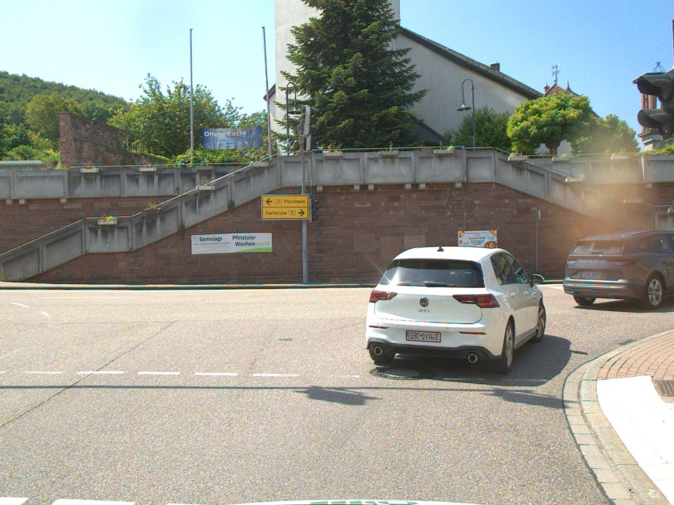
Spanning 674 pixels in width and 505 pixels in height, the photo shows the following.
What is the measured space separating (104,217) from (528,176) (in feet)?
60.3

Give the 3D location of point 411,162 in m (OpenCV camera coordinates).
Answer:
(3.17, -3.67, 29.02)

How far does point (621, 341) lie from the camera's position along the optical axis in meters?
10.4

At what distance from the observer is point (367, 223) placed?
2961 cm

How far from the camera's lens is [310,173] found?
29381mm

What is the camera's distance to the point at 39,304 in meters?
17.7

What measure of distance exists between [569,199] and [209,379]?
82.1ft

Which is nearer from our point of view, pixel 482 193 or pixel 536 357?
pixel 536 357

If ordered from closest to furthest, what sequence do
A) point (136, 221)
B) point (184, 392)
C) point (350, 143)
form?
point (184, 392)
point (136, 221)
point (350, 143)

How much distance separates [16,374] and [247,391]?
298cm

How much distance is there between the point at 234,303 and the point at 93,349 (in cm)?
750

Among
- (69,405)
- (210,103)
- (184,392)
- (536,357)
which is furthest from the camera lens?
(210,103)

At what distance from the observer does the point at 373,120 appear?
34243 mm

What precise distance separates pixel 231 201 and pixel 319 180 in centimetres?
392

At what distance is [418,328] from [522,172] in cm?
2334

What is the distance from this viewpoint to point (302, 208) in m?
28.8

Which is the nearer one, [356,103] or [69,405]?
[69,405]

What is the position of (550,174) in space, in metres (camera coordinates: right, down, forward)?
(9.29, -3.25, 29.68)

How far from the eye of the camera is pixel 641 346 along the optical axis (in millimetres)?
9264

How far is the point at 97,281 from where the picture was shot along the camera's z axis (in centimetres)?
2936

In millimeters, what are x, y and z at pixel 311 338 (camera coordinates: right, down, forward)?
(-410, 1292, 10704)

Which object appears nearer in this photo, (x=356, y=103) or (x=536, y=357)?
(x=536, y=357)

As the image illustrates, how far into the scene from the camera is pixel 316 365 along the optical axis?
27.4 ft
